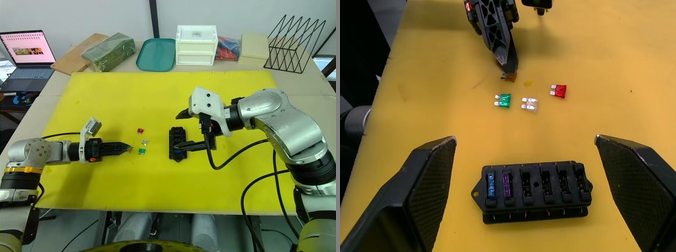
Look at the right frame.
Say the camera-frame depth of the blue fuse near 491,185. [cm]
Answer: Approximately 16.8 centimeters.
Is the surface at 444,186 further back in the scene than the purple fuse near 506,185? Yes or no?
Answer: No.
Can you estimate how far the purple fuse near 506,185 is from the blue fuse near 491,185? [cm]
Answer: Approximately 1.3 centimeters.
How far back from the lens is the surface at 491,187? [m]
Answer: Approximately 0.167 meters.
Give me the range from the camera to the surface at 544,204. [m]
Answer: Approximately 0.166 meters.
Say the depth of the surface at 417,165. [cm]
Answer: Approximately 6.7 centimeters.
